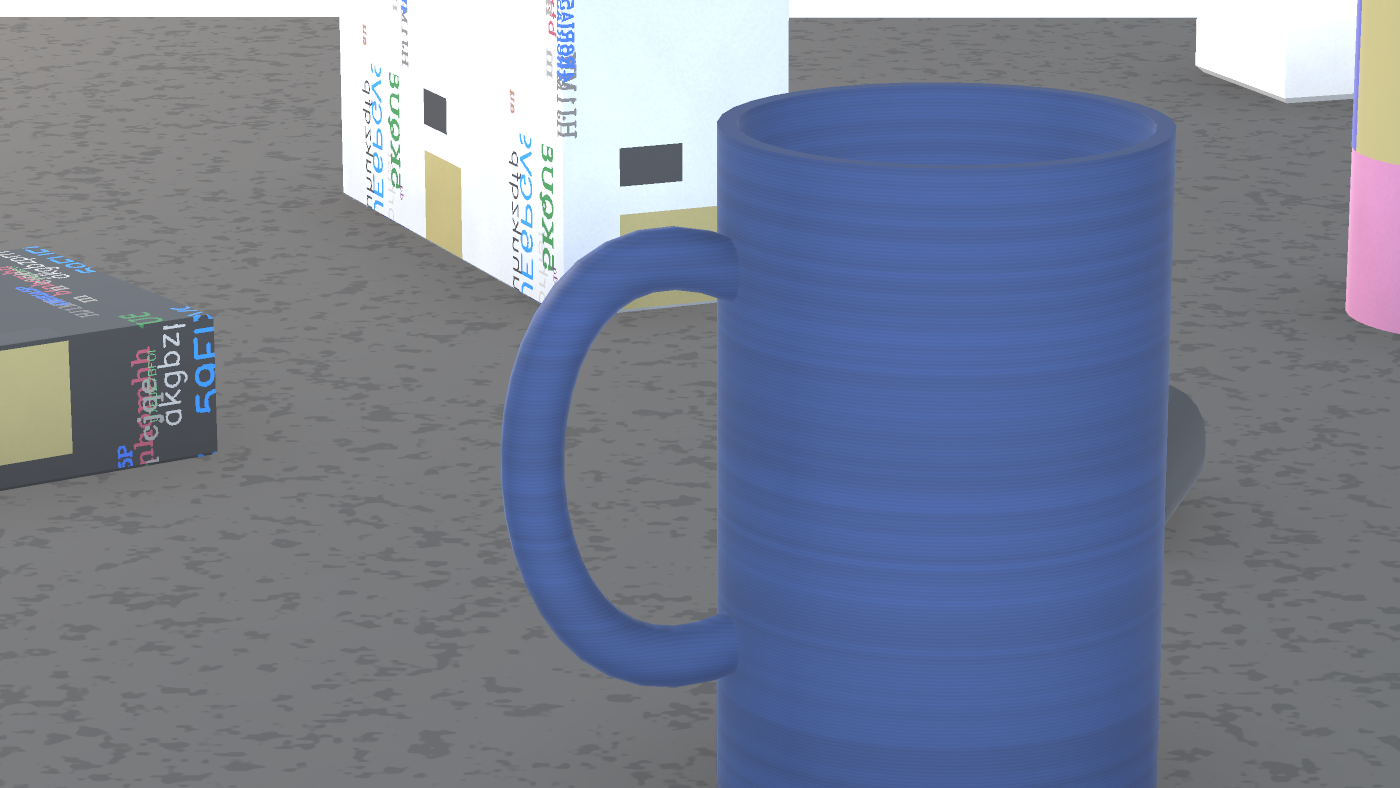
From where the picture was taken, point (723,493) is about 65.7 cm away.
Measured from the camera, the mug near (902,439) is 62.7 cm away.
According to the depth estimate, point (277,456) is 86.8 cm from the camera.
